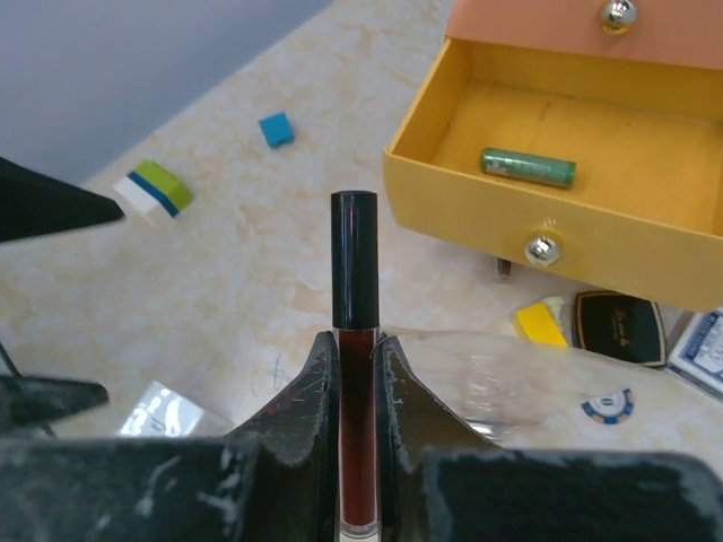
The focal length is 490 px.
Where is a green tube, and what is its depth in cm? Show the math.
Pixel: (533, 168)
Edge pixels: (480, 158), (573, 176)
Apparent size = √((573 - 480)² + (176 - 158)²) = 95 px
True size ≈ 6.8 cm
Distance from the camera = focal length × true size / apparent size = 490 × 6.8 / 95 = 35.1 cm
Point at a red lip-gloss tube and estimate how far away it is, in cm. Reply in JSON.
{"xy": [354, 253], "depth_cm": 13.5}
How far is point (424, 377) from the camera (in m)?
0.406
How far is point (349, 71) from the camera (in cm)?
61.0
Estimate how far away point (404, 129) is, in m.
0.317
